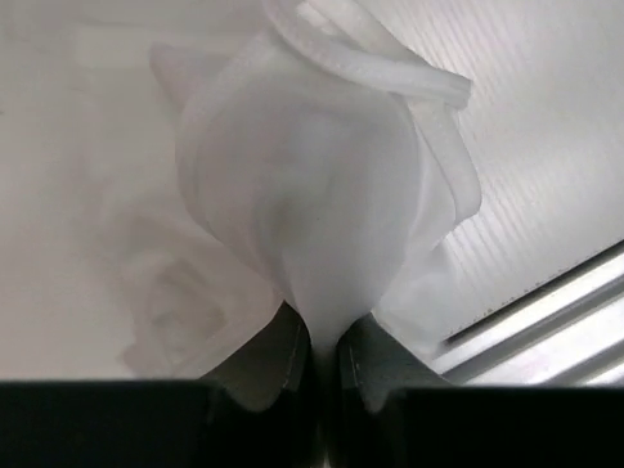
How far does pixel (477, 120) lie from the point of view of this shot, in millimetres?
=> Around 215 millimetres.
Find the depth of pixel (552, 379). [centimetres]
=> Estimated at 23.4 centimetres.
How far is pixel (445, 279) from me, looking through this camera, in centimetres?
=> 23.0 centimetres from the camera.
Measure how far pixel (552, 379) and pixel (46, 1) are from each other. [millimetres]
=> My estimate is 285 millimetres.
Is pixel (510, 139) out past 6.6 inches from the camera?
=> yes
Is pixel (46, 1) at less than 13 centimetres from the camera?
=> no
